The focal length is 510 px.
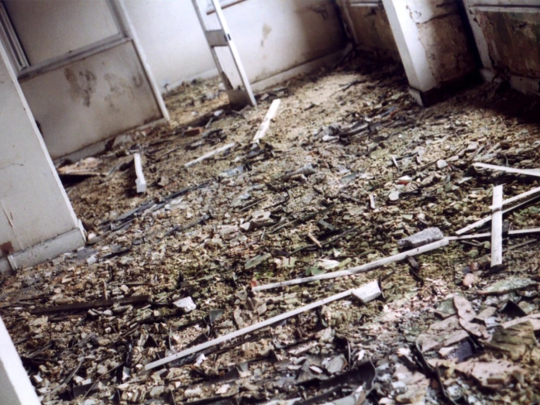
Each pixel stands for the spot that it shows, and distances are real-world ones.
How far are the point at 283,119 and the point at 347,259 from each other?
4026 mm

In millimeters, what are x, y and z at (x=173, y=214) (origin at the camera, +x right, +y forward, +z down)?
(-1058, 5594, 135)

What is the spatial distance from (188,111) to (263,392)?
7.73 metres

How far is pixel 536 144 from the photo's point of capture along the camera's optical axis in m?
4.09

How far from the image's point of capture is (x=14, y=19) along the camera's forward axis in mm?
10453

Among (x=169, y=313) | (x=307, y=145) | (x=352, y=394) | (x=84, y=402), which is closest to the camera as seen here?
(x=352, y=394)

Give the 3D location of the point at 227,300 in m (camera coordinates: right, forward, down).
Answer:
(-0.31, 3.69, 0.71)

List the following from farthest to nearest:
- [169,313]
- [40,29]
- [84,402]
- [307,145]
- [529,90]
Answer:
[40,29] → [307,145] → [529,90] → [169,313] → [84,402]

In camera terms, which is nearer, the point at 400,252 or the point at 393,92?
the point at 400,252

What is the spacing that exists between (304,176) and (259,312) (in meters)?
2.20

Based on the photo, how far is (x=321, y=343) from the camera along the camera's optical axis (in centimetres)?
292

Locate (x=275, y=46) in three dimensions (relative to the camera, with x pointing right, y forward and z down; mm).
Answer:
(95, 9097, -2768)

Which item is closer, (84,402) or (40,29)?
(84,402)

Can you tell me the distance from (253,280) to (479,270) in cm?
156

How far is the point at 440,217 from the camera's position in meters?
3.73

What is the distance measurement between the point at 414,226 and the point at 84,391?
2485 millimetres

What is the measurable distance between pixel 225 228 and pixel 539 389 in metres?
3.09

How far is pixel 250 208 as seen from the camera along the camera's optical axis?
505 centimetres

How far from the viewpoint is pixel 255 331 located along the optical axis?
127 inches

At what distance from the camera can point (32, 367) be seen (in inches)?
143

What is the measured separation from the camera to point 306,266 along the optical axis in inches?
147

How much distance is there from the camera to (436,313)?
9.37 ft
